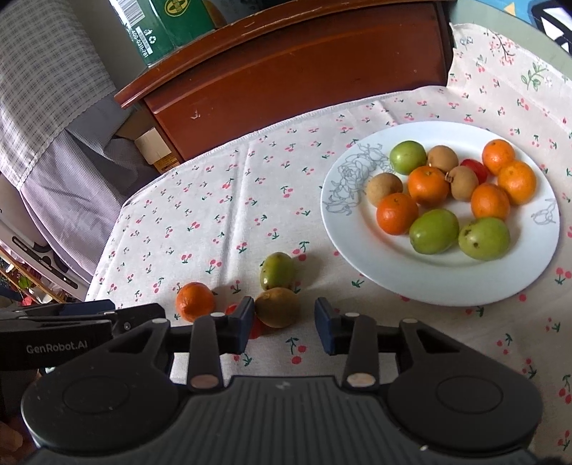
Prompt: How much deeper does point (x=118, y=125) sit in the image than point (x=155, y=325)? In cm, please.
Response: by 41.0 centimetres

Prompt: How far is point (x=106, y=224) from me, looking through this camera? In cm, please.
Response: It's 52.7 centimetres away.

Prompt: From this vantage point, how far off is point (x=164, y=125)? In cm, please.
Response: Approximately 34.2 centimetres.

